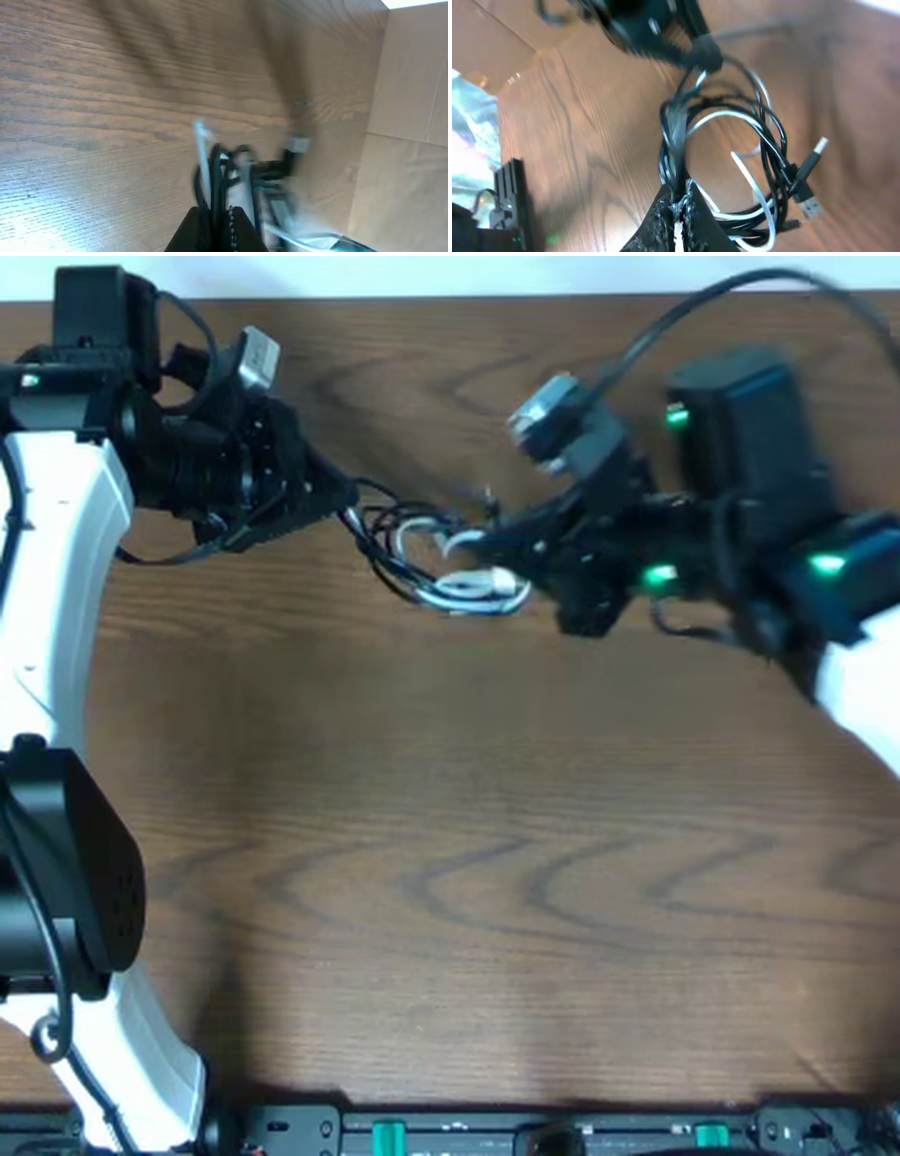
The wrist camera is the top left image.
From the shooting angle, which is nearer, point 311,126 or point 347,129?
point 311,126

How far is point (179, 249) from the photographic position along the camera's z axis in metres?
0.062

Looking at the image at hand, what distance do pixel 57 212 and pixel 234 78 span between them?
263 millimetres

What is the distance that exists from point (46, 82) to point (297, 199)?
21.69 inches

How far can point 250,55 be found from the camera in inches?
15.16

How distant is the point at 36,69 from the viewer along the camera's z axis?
19.8 centimetres

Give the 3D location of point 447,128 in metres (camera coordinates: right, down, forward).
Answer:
(0.657, 0.006, 0.764)

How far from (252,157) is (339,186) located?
1.664ft

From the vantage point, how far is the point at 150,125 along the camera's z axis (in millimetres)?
282

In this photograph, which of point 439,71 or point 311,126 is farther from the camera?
point 439,71

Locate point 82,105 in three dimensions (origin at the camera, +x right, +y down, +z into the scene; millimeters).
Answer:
(-128, -18, 228)

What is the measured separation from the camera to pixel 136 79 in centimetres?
26.0

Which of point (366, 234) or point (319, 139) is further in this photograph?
point (366, 234)

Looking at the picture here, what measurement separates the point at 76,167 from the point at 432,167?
96.1 centimetres

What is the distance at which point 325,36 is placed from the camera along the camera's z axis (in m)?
0.551

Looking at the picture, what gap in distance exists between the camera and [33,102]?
7.88 inches

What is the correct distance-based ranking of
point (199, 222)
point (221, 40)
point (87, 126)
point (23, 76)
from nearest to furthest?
point (199, 222) → point (23, 76) → point (87, 126) → point (221, 40)

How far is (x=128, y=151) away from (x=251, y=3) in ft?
0.863

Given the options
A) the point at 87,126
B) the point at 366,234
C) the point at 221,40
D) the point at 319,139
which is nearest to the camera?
the point at 87,126

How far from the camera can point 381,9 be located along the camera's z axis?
794 millimetres

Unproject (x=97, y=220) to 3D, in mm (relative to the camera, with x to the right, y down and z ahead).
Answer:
(-130, 97, 256)

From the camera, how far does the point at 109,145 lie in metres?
0.252

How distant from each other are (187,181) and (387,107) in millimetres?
805
